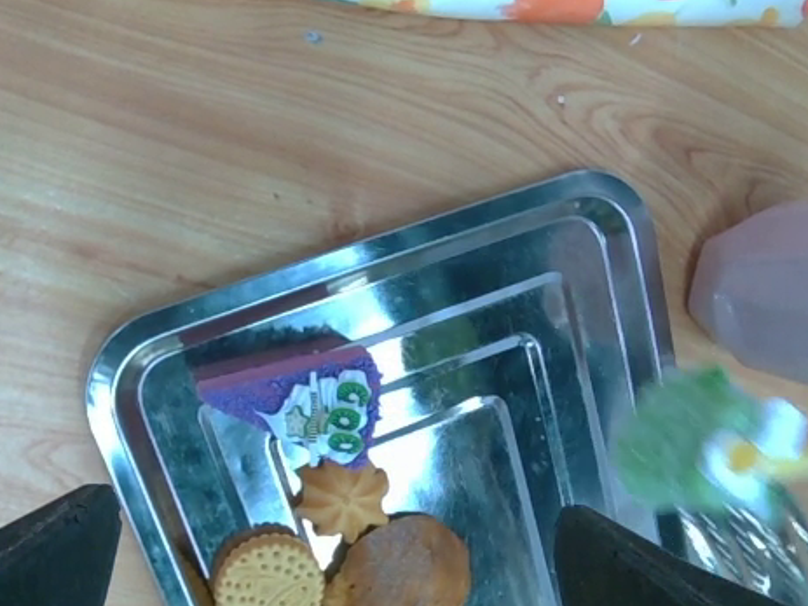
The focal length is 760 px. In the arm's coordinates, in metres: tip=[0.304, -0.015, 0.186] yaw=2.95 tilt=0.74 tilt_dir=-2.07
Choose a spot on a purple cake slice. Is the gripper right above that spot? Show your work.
Purple cake slice: at (301, 393)
Going straight down, the gripper lands at: (238, 403)
Gap right in the picture ~ 0.023 m
Gap up in the picture ~ 0.003 m
Picture right, in the arm's axes = (cos(yaw), sin(yaw)) = (cos(2.95), sin(2.95)) = (-0.982, 0.190)
Picture up, in the arm's axes = (-sin(yaw), cos(yaw)) = (-0.190, -0.982)
Move = gap right * picture right + gap up * picture up = 0.023 * (-0.982, 0.190) + 0.003 * (-0.190, -0.982) = (-0.023, 0.001) m
Target = tip + move = (0.304, -0.015) + (-0.023, 0.001) = (0.281, -0.014) m
Distance to move = sqrt((-0.023)**2 + 0.001**2) = 0.023 m
Lined up (within 0.02 m)? 0.023 >= 0.02, so no
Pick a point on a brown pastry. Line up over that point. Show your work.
Brown pastry: at (398, 585)
Going straight down, the gripper lands at: (238, 403)
Gap right in the picture ~ 0.070 m
Gap up in the picture ~ -0.084 m
Picture right, in the arm's axes = (cos(yaw), sin(yaw)) = (cos(2.95), sin(2.95)) = (-0.982, 0.190)
Picture up, in the arm's axes = (-sin(yaw), cos(yaw)) = (-0.190, -0.982)
Move = gap right * picture right + gap up * picture up = 0.070 * (-0.982, 0.190) + (-0.084) * (-0.190, -0.982) = (-0.053, 0.096) m
Target = tip + move = (0.304, -0.015) + (-0.053, 0.096) = (0.251, 0.081) m
Distance to move = sqrt((-0.053)**2 + 0.096**2) = 0.110 m
Lined up to begin with (within 0.02 m)? 0.110 >= 0.02, so no
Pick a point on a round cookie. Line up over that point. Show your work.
Round cookie: at (271, 577)
Going straight down, the gripper lands at: (238, 403)
Gap right in the picture ~ 0.017 m
Gap up in the picture ~ -0.080 m
Picture right, in the arm's axes = (cos(yaw), sin(yaw)) = (cos(2.95), sin(2.95)) = (-0.982, 0.190)
Picture up, in the arm's axes = (-sin(yaw), cos(yaw)) = (-0.190, -0.982)
Move = gap right * picture right + gap up * picture up = 0.017 * (-0.982, 0.190) + (-0.080) * (-0.190, -0.982) = (-0.001, 0.082) m
Target = tip + move = (0.304, -0.015) + (-0.001, 0.082) = (0.303, 0.067) m
Distance to move = sqrt((-0.001)**2 + 0.082**2) = 0.082 m
Lined up to begin with (within 0.02 m)? 0.082 >= 0.02, so no
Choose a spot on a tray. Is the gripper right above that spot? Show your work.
Tray: at (496, 301)
Going straight down, the gripper lands at: (238, 403)
Gap right in the picture ~ 0.119 m
Gap up in the picture ~ 0.038 m
Picture right, in the arm's axes = (cos(yaw), sin(yaw)) = (cos(2.95), sin(2.95)) = (-0.982, 0.190)
Picture up, in the arm's axes = (-sin(yaw), cos(yaw)) = (-0.190, -0.982)
Move = gap right * picture right + gap up * picture up = 0.119 * (-0.982, 0.190) + 0.038 * (-0.190, -0.982) = (-0.124, -0.015) m
Target = tip + move = (0.304, -0.015) + (-0.124, -0.015) = (0.180, -0.030) m
Distance to move = sqrt((-0.124)**2 + (-0.015)**2) = 0.125 m
Lined up (within 0.02 m)? 0.125 >= 0.02, so no
